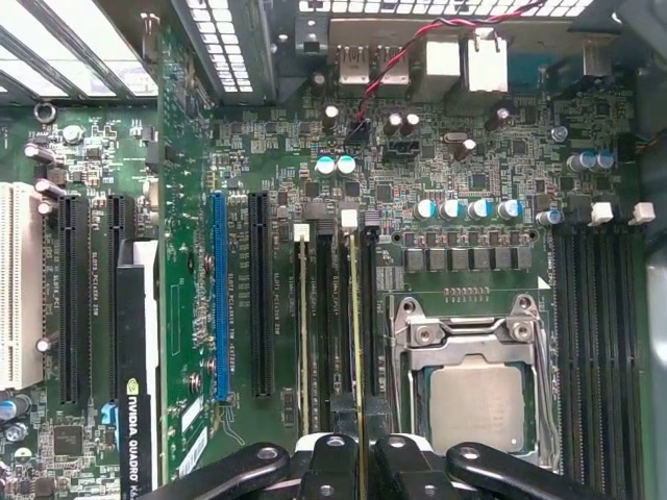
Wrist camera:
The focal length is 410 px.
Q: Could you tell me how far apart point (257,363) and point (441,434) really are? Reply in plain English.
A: Around 8.9 centimetres.
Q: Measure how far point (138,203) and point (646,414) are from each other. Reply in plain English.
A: They're about 26.0 centimetres apart.
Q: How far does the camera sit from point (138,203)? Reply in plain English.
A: 18.7 centimetres.
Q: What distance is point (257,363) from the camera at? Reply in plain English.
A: I'd estimate 18.4 centimetres.
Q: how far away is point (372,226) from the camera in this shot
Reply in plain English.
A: 17.5 centimetres from the camera.
